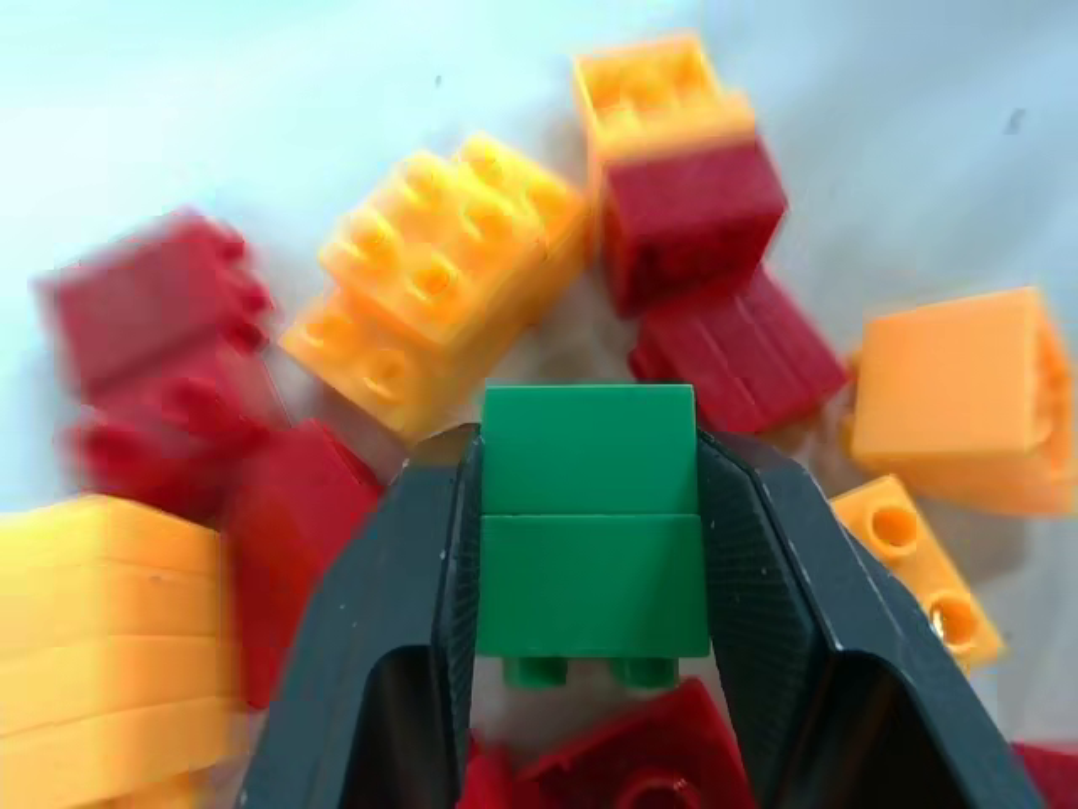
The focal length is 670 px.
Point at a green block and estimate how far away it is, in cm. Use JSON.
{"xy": [566, 447], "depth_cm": 9.3}
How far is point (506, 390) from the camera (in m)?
0.096
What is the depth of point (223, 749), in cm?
10.2
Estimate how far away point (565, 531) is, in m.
0.089
